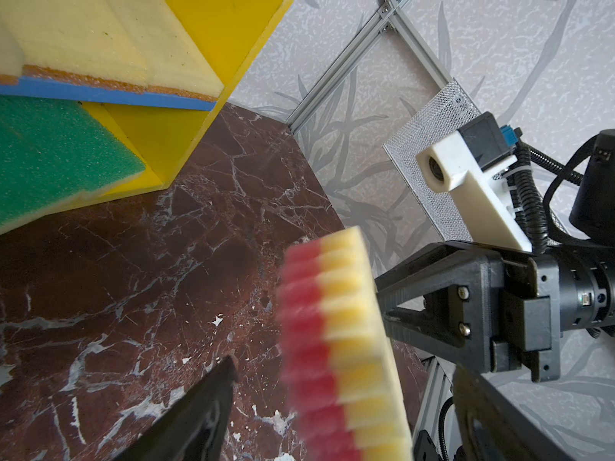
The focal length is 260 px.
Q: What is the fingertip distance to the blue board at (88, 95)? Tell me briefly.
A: 0.227 m in a straight line.
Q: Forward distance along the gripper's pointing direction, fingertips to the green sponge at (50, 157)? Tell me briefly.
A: 0.175 m forward.
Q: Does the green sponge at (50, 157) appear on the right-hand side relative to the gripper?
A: no
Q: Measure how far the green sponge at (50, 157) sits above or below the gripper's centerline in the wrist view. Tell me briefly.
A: Around 0.038 m up, I think.
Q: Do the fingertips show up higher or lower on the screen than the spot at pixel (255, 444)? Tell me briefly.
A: In the shot, the fingertips appear higher than the spot at pixel (255, 444).
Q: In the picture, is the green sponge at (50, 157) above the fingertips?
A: Yes.
